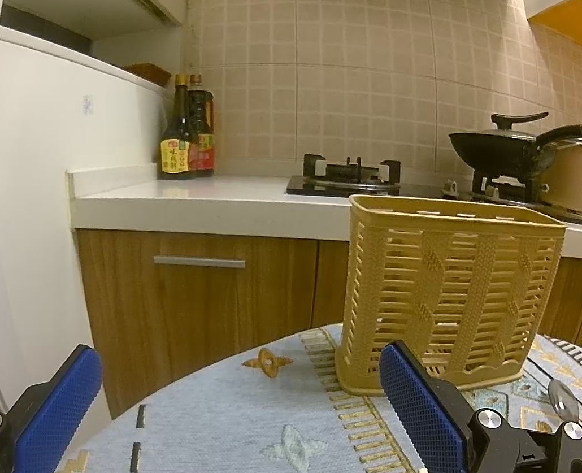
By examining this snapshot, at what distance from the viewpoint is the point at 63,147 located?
0.458m

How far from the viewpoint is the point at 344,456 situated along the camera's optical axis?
197 millimetres

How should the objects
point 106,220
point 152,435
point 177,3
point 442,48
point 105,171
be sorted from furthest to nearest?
1. point 442,48
2. point 177,3
3. point 105,171
4. point 106,220
5. point 152,435

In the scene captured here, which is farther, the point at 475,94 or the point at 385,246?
the point at 475,94

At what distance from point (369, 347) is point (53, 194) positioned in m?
0.488

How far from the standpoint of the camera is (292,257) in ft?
1.658

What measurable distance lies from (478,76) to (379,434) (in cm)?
118.2

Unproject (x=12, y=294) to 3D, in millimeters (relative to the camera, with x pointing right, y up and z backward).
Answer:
(-370, -75, -351)

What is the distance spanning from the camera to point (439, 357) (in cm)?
24.9

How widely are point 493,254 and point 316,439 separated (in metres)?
0.182

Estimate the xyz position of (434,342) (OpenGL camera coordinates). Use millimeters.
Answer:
(114, -80, -246)

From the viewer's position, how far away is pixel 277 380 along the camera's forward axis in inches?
10.88

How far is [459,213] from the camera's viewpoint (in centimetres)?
29.2

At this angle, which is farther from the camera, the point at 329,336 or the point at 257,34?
the point at 257,34

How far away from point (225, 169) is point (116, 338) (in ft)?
2.145

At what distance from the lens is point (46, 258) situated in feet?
1.417

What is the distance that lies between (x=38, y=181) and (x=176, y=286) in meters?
0.274

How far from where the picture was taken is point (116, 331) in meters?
0.558

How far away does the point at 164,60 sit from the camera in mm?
964

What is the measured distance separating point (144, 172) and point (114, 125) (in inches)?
6.28

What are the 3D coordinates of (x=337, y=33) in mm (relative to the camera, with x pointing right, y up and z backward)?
(168, 642, -964)

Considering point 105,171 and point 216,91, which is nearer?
point 105,171

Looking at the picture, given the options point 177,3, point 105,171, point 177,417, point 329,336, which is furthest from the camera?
point 177,3
